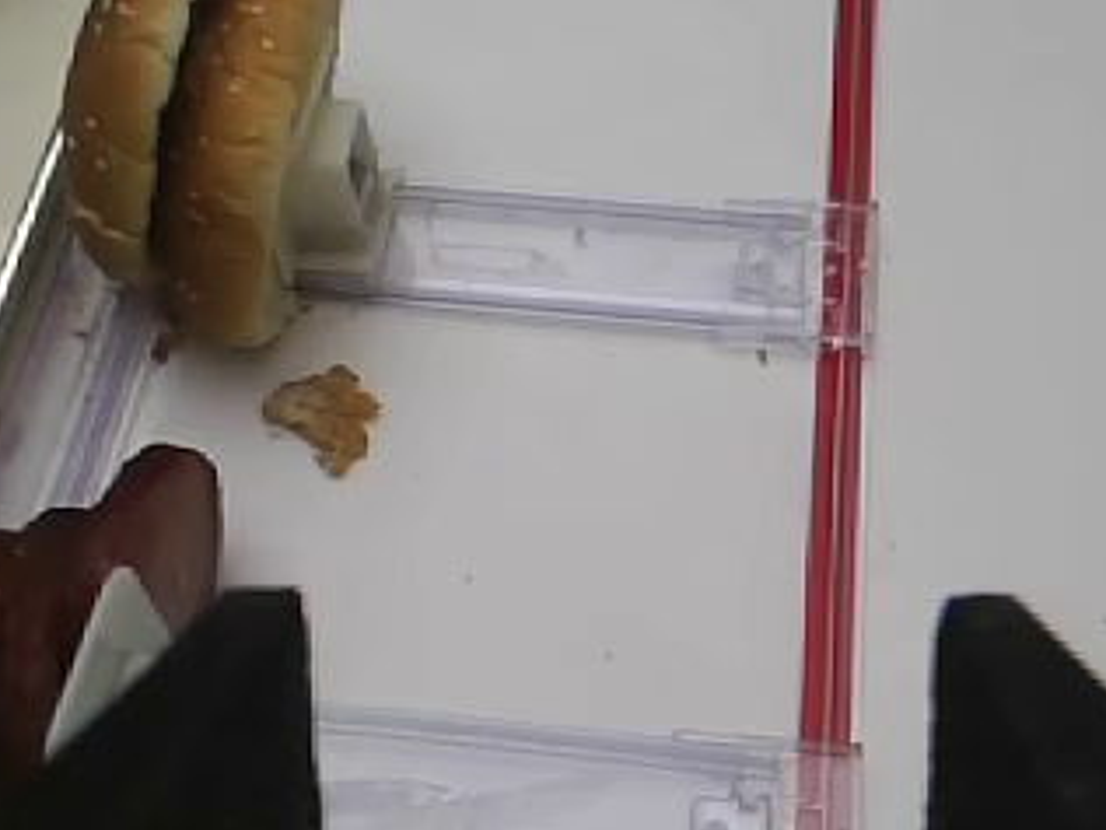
Please work out how wide the crumb is. 2.5 cm
Please determine how far apart the meat patties at (x=57, y=618) and the crumb at (x=330, y=411) are. 9.4 cm
Is the meat patties or is the crumb the farther one from the camera? the crumb
